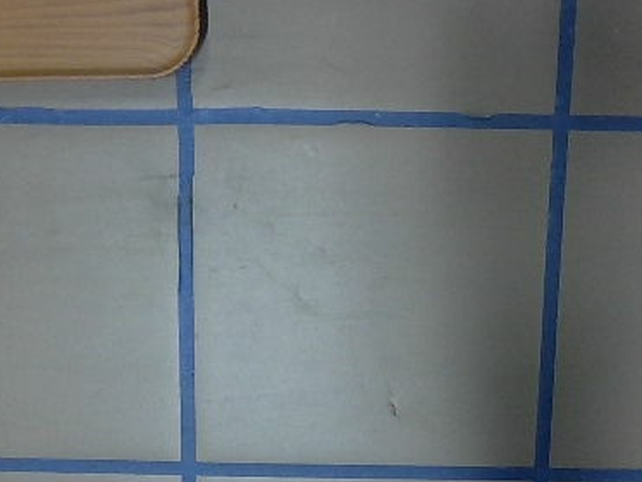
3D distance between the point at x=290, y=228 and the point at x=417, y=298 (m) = 0.096
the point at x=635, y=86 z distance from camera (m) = 0.498
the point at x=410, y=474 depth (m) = 0.545
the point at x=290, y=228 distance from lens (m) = 0.524
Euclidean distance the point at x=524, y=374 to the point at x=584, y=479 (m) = 0.087
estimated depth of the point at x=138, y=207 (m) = 0.528
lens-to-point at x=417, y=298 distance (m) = 0.527
